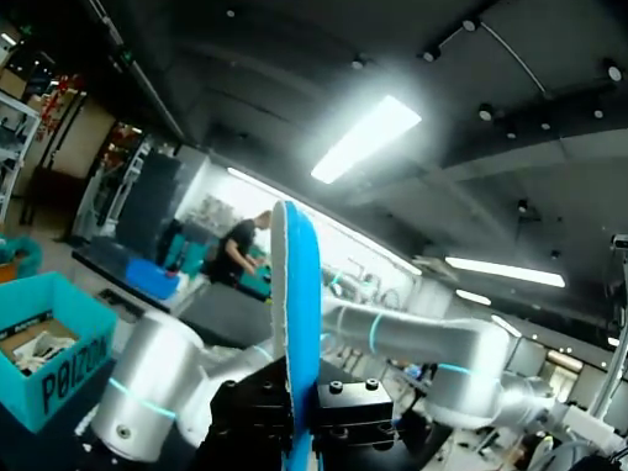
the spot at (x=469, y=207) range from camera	299.5 cm.
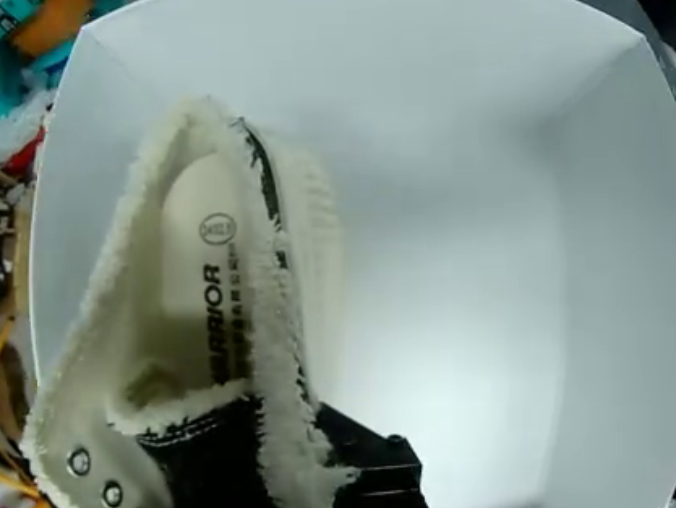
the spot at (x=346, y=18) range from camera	14.4 cm.
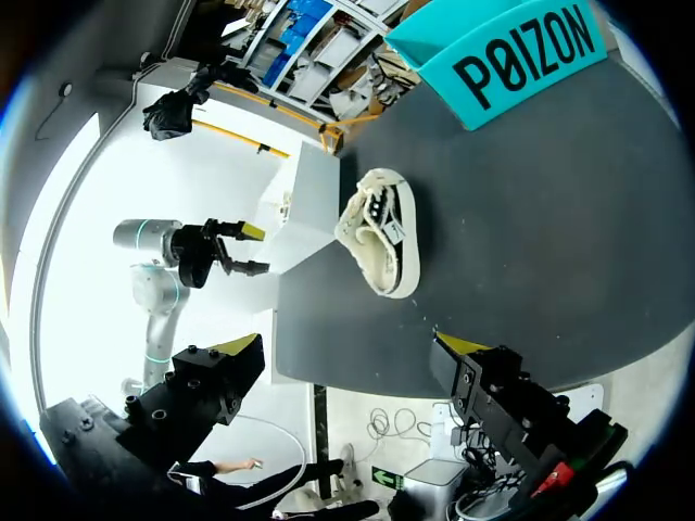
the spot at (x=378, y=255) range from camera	38.5 cm.
